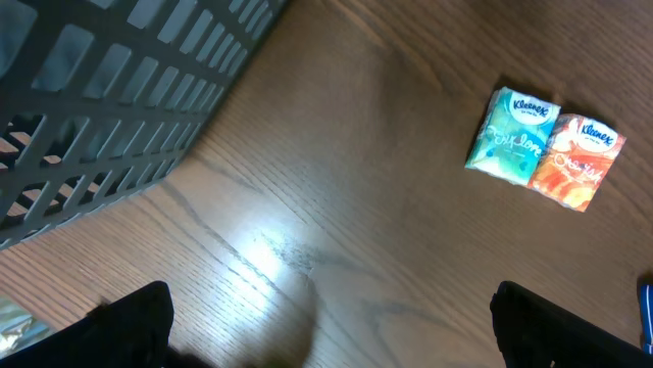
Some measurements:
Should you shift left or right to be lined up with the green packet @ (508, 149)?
right
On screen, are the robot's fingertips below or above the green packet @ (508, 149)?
below
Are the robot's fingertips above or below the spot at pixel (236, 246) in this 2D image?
below
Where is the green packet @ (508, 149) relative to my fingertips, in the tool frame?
right by 15.5 cm, down by 2.6 cm, forward by 19.8 cm
